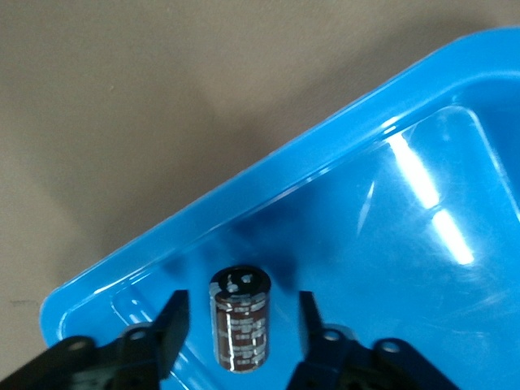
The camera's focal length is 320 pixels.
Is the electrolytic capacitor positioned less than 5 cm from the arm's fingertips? yes
